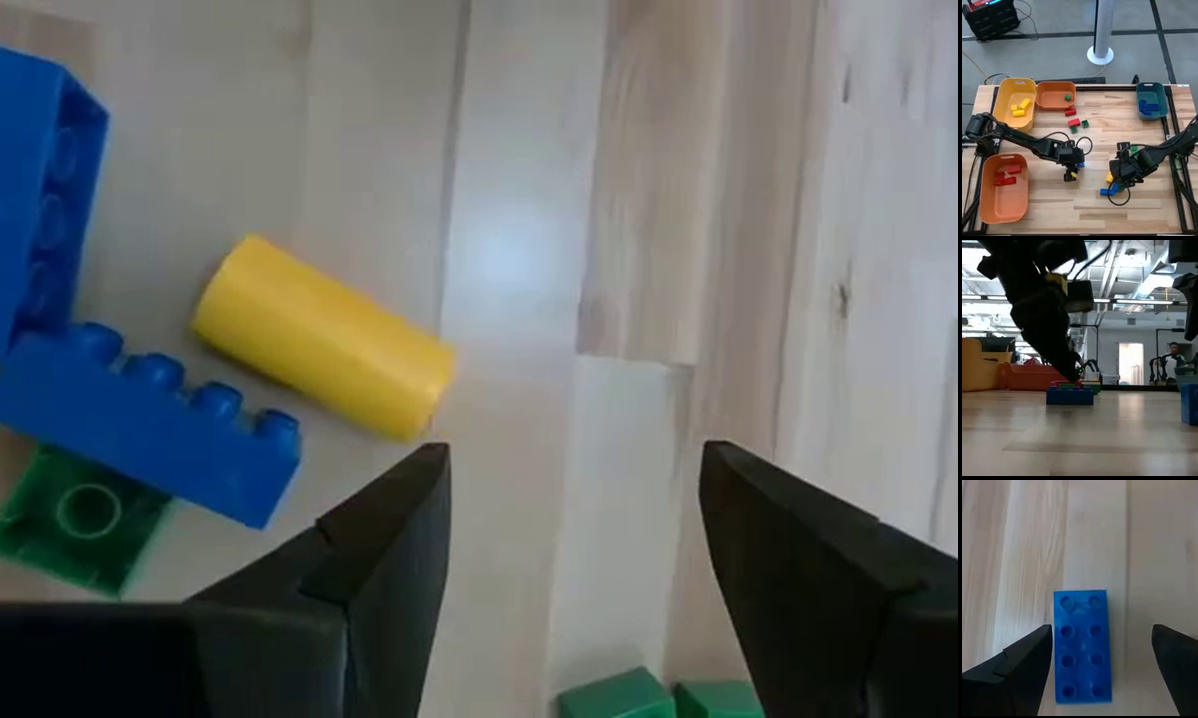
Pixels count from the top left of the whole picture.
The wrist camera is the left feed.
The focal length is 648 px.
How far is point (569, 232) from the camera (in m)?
0.20
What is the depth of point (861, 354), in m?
0.24
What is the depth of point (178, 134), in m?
0.17
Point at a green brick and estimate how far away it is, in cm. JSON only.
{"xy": [72, 515], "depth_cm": 14.8}
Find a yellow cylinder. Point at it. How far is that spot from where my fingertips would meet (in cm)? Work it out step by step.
Where the fingertips would meet: pixel (575, 471), depth ≈ 10.9 cm
Yellow cylinder: pixel (322, 336), depth ≈ 15.7 cm
Ahead = object depth - fingertip depth = 15.7 - 10.9 = 4.8 cm
Right of the fingertips ≈ -5.7 cm
Down from the fingertips ≈ -2.5 cm
Distance = sqrt(ahead^2 + right^2 + down^2) = sqrt(4.8^2 + (-5.7)^2 + (-2.5)^2) = 7.9 cm
